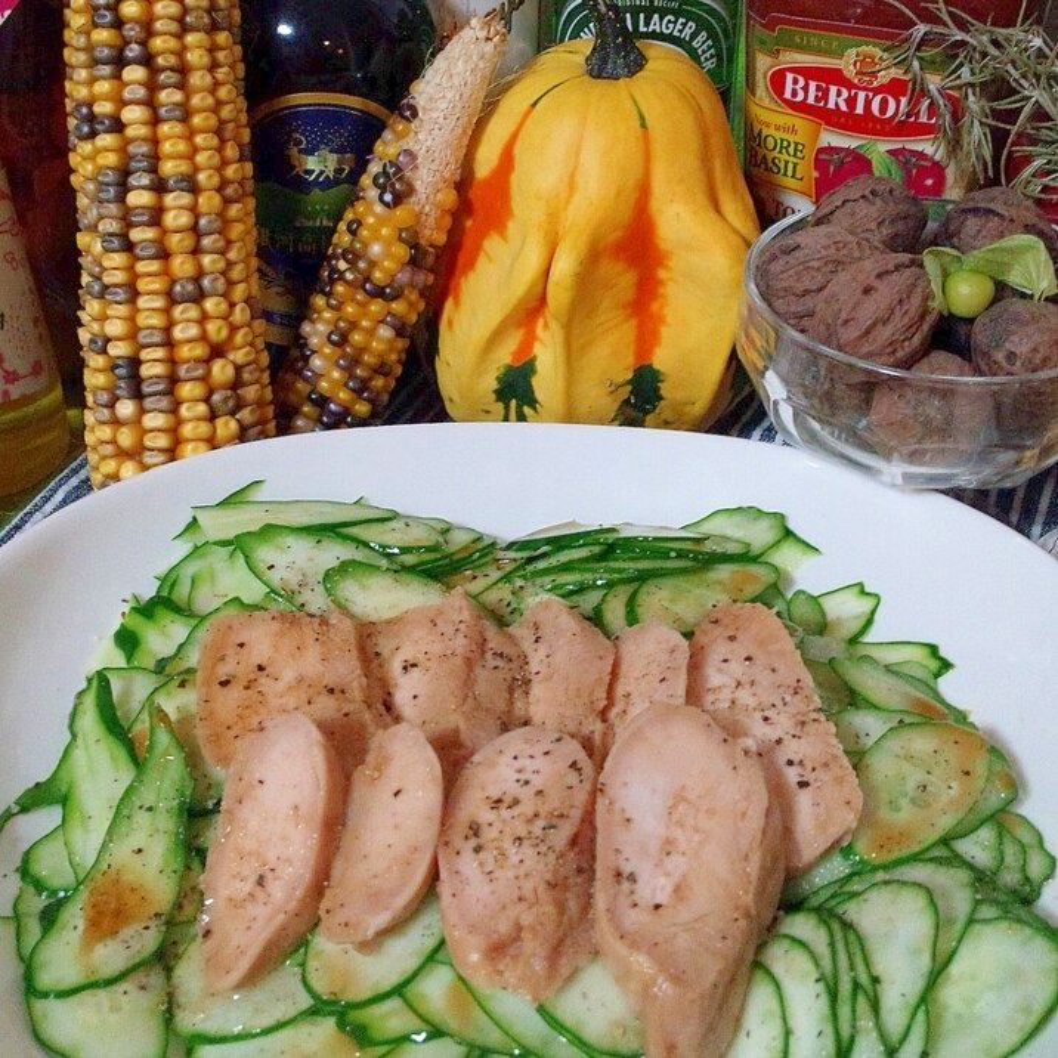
Q: Is the gap between the camera and the dried corn cob @ (389, 244) smaller than 22cm?
1. Yes
2. No
A: 2.
Q: What's the z-distance of the thinly sliced cucumber @ (121, 881) from the camera?
1. 38cm
2. 20cm
3. 71cm
A: 1.
Q: How far back from the lens is the chicken slice with black pepper @ (776, 724)?
1. 40cm
2. 27cm
A: 1.
Q: What's the camera's distance to the surface at (905, 519)?
1. 46cm
2. 81cm
3. 26cm
4. 141cm
A: 1.
Q: Do you think the walnut @ (806, 269) or the sliced chicken breast @ (269, 848) is closer to the camera?
1. the walnut
2. the sliced chicken breast
A: 2.
Q: i need the depth for the surface at (708, 658)
1. 42cm
2. 62cm
A: 1.
